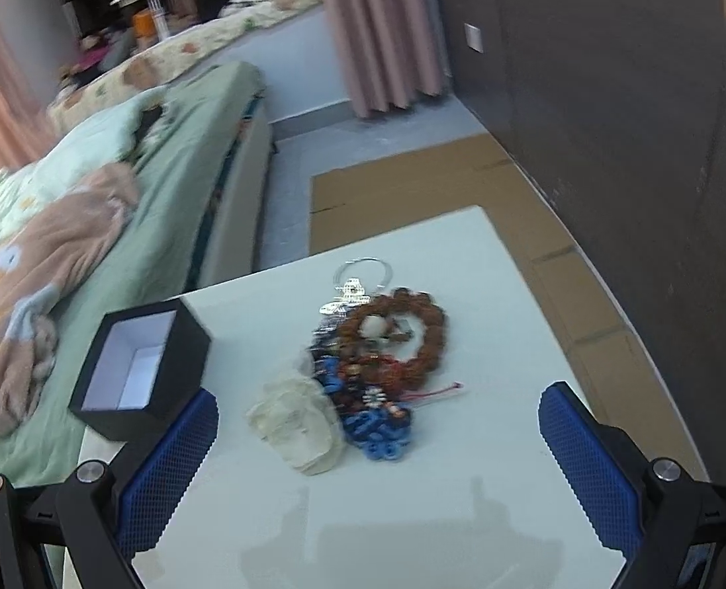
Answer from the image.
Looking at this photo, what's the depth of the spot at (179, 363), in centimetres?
Around 32.2 cm.
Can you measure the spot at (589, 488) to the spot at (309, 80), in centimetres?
Roughly 187.3 cm.
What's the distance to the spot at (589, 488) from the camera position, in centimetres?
Estimated at 7.3 cm.
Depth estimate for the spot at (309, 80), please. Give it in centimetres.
It's 163.1 cm away.
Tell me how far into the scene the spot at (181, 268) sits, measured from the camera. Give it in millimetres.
Estimated at 666 mm.
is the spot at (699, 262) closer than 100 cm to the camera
Yes
